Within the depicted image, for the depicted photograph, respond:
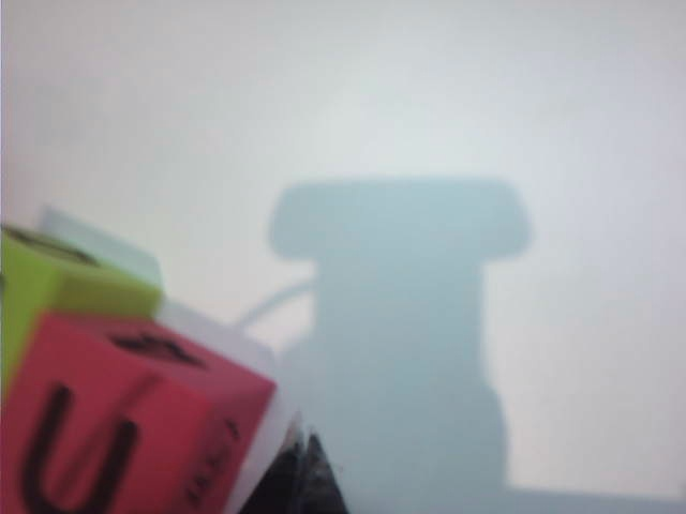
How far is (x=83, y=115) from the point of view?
0.588 feet

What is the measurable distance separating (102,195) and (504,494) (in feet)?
0.533

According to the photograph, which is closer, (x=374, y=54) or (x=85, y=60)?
(x=374, y=54)

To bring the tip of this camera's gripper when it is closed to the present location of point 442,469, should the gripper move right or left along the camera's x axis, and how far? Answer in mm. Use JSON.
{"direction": "right", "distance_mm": 36}

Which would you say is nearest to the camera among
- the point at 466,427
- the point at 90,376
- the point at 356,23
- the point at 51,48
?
the point at 90,376

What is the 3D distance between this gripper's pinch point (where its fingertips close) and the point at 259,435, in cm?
6.3

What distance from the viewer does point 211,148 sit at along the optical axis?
169 mm

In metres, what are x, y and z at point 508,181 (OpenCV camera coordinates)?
(0.049, -0.023, 0.150)

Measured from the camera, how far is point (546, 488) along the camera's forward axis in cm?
13.8

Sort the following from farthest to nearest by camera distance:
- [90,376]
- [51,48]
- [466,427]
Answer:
[51,48]
[466,427]
[90,376]

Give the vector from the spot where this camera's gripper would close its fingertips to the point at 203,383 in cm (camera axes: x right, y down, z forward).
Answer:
(-2.6, -0.7, 2.0)

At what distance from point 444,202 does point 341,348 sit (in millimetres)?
56

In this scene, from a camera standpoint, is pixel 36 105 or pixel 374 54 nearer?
pixel 374 54

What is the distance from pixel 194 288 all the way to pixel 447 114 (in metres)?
0.100

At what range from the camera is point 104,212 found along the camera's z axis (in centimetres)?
17.3

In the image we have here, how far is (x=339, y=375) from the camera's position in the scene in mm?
151

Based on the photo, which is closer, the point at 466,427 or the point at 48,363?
the point at 48,363

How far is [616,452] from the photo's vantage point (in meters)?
0.136

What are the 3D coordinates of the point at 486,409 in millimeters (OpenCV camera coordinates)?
(40, 45, 143)

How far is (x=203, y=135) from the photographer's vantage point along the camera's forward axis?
0.557 ft

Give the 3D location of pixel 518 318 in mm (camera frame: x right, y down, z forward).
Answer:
(50, 19, 145)

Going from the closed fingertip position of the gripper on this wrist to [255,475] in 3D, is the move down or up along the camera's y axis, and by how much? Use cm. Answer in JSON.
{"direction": "down", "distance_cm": 3.1}

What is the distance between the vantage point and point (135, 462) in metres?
0.107

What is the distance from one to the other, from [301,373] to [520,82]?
114 mm

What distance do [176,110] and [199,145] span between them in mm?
16

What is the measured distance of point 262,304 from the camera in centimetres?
15.8

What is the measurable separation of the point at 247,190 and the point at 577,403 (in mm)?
121
